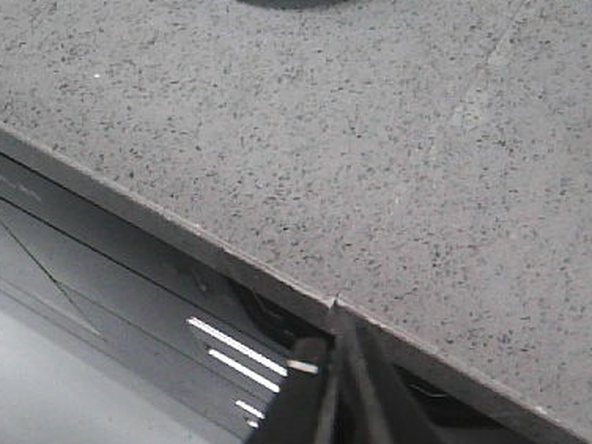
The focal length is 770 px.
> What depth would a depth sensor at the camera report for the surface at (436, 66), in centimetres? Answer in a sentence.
The estimated depth of the surface at (436, 66) from the camera is 40.4 centimeters.
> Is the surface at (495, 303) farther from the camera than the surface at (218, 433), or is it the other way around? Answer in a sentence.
Of the pair the surface at (495, 303) and the surface at (218, 433), the one farther out is the surface at (218, 433).
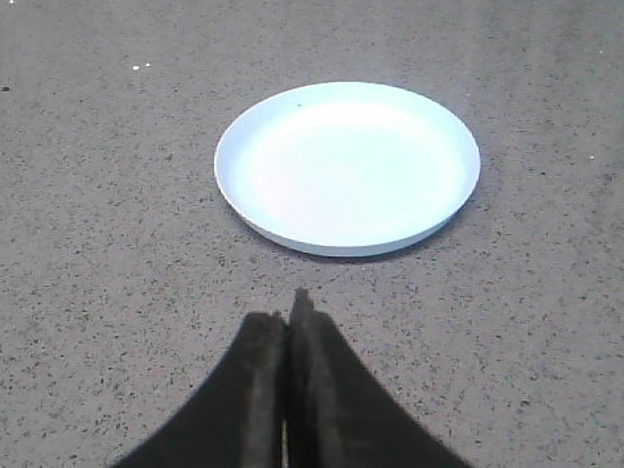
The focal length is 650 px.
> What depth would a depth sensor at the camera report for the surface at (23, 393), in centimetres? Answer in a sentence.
The estimated depth of the surface at (23, 393) from the camera is 34.9 centimeters.
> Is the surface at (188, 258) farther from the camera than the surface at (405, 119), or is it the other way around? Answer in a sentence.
Of the pair the surface at (188, 258) and the surface at (405, 119), the one farther out is the surface at (405, 119).
